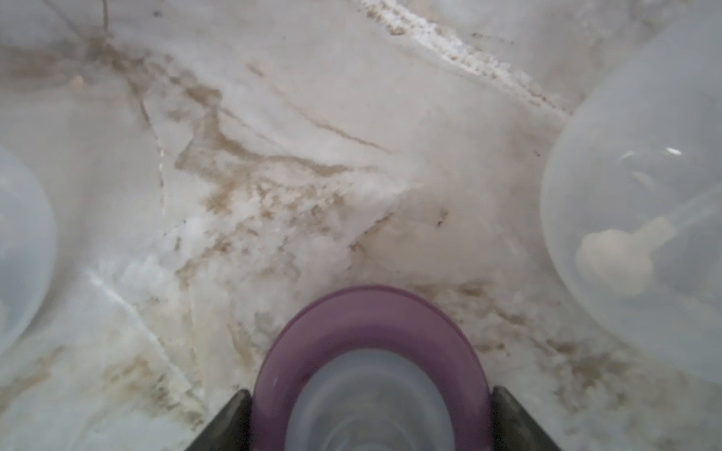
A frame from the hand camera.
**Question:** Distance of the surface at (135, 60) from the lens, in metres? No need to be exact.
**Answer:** 0.12 m

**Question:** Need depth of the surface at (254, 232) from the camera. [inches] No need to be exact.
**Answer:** 4 in

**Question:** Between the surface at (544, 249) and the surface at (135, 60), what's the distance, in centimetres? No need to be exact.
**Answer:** 16 cm

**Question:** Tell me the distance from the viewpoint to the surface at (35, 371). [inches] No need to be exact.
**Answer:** 4 in

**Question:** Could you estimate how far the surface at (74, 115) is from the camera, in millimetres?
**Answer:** 122 mm

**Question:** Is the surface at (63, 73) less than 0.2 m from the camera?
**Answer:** Yes

